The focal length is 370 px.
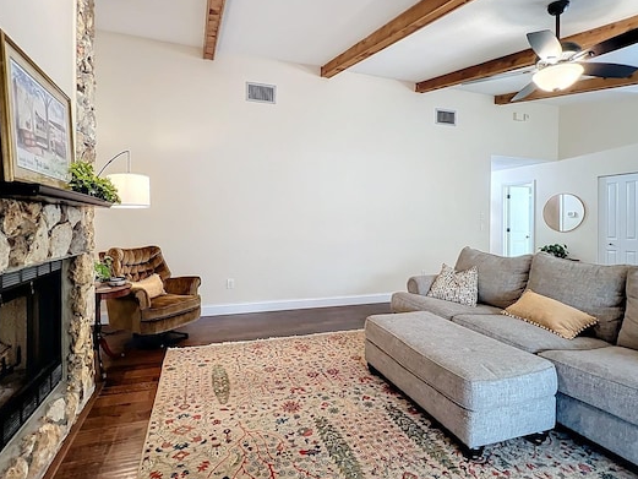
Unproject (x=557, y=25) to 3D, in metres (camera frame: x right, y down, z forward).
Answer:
(2.18, -1.97, 3.35)

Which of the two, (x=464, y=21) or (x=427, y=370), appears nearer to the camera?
(x=427, y=370)

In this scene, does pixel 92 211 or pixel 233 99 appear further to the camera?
pixel 233 99

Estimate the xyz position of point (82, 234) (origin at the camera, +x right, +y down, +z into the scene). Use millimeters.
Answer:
(-1550, -36, 2364)

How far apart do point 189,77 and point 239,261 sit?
7.61 ft

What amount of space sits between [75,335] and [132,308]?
0.95 meters

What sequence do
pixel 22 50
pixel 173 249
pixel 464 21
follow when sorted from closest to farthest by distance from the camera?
pixel 22 50
pixel 464 21
pixel 173 249

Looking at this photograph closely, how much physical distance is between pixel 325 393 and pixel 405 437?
664mm

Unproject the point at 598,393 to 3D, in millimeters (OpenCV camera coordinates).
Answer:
(1410, 775, 1958)

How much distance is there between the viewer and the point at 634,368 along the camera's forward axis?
6.48ft

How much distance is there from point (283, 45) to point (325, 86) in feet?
2.98

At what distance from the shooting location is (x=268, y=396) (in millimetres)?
2592

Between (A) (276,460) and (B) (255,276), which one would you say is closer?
(A) (276,460)

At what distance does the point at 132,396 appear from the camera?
101 inches

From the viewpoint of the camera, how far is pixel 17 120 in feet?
5.09

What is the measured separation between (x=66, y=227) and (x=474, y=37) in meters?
4.24

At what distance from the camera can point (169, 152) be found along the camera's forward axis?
4.26 meters

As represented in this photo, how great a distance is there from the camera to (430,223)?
5.82 metres

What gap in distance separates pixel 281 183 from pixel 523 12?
123 inches

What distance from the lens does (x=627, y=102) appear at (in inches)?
232

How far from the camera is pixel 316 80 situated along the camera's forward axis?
4.91 meters

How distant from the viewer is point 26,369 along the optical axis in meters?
1.87

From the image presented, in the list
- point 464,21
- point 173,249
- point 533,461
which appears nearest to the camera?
point 533,461
